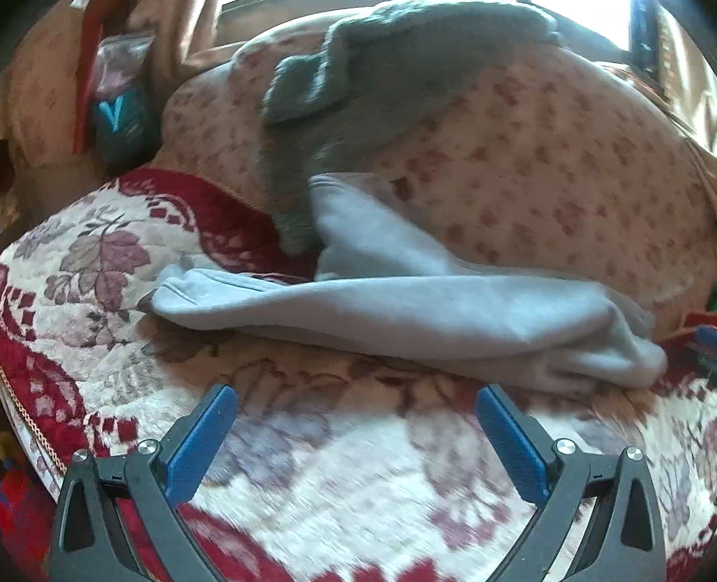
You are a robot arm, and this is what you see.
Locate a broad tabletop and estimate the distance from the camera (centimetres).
Not in this picture
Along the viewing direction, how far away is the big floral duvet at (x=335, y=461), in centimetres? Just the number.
18.7
